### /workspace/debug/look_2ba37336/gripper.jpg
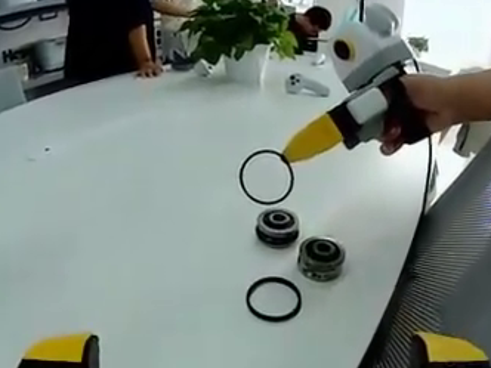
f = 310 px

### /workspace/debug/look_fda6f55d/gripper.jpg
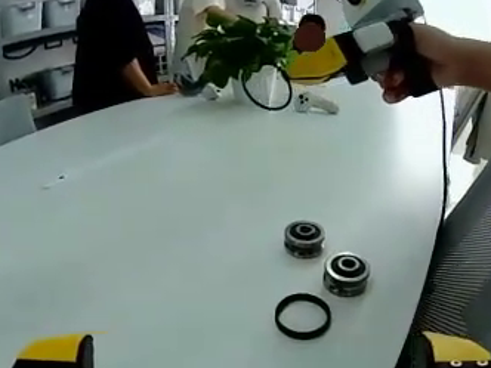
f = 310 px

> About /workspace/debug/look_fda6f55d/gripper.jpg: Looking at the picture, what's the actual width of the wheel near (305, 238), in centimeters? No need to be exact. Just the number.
4
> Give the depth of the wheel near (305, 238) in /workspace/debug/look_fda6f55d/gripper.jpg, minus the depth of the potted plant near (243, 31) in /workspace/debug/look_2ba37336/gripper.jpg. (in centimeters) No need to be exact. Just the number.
-50
